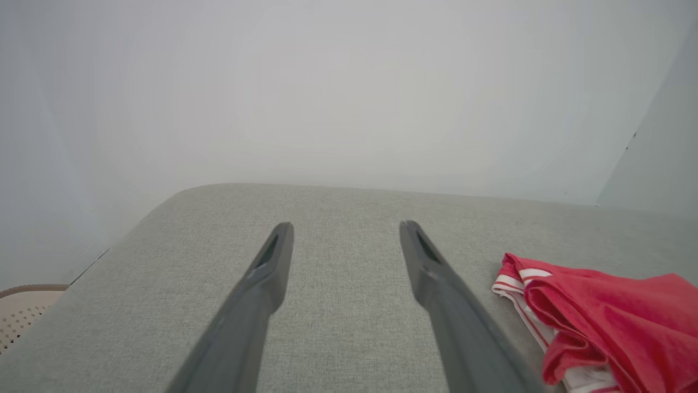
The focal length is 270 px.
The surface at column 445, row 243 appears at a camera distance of 32.5 centimeters.
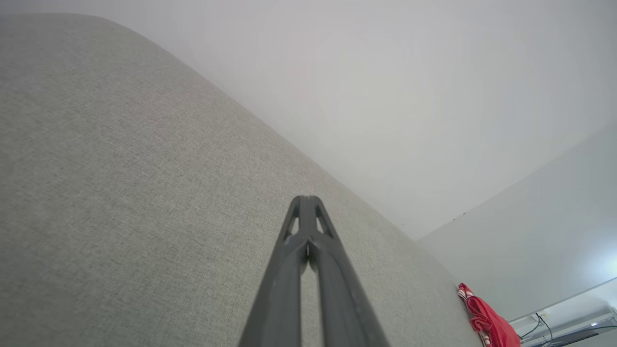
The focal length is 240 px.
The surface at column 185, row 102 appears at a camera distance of 31.8 centimeters.
